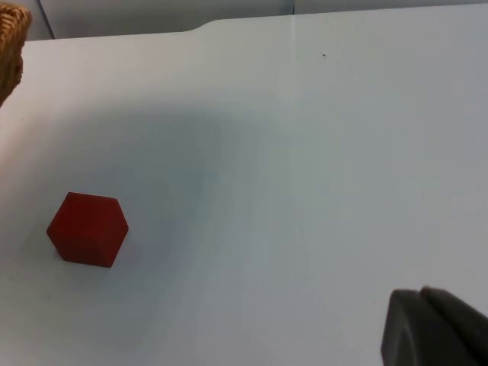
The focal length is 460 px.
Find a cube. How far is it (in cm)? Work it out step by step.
Position in the image: (88, 229)
Edge pixels: (50, 223), (126, 235)
Span in pixels = sqrt((126 - 50)**2 + (235 - 223)**2) = 77 px
Actual span ~ 7.2 cm
Depth = focal length * actual span / span in pixels = 460 * 7.2 / 77 = 43.0 cm
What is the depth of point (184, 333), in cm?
40.5
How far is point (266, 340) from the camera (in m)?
0.397
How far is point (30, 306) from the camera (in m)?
0.429
